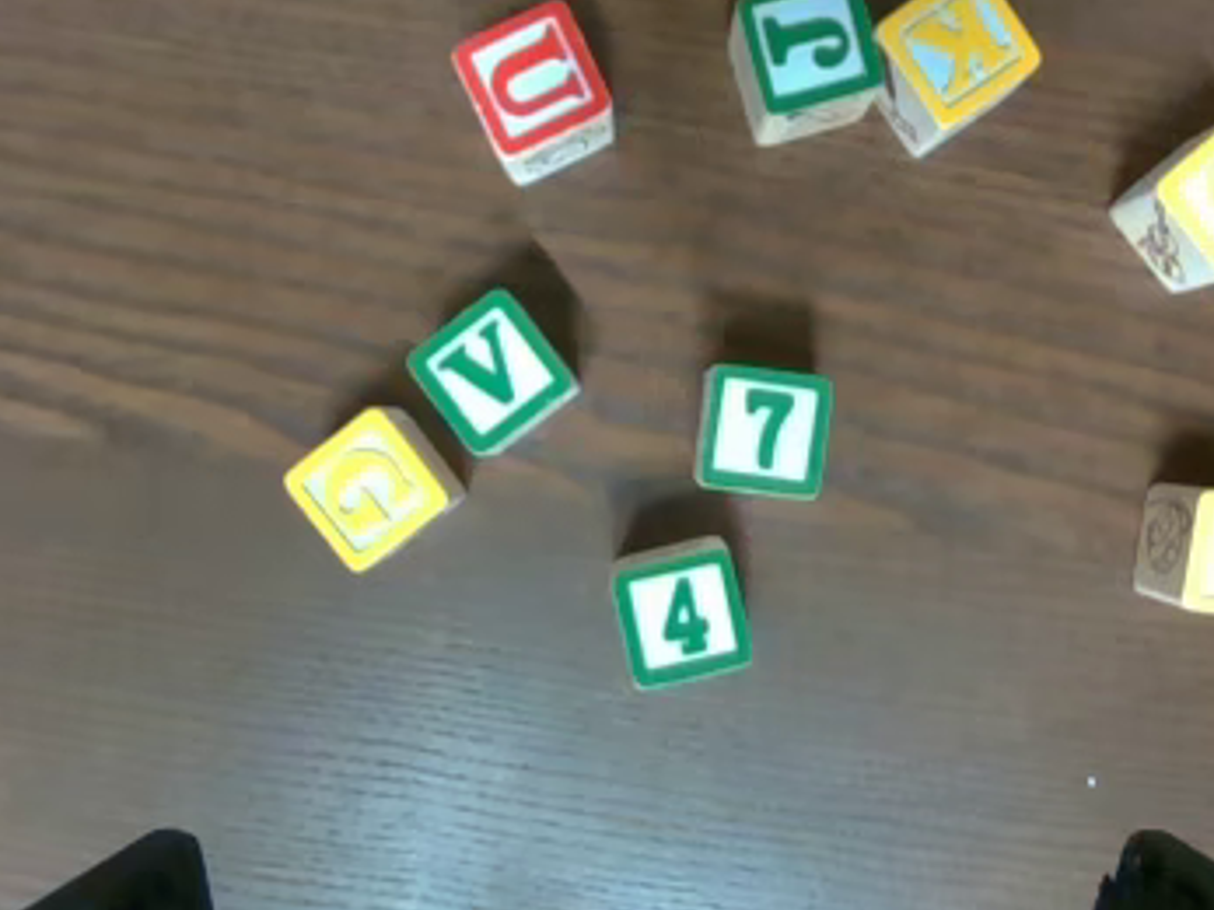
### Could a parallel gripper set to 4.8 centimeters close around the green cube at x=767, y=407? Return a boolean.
True

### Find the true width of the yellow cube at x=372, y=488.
3.5 centimeters.

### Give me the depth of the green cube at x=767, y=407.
27.6 centimeters.

